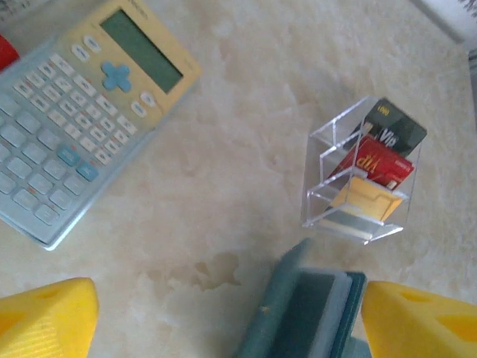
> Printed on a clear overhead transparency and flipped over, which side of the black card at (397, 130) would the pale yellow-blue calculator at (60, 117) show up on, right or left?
Right.
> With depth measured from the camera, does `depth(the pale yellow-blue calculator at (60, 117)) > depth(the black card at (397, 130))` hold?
No.
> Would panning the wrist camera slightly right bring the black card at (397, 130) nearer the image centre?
Yes.
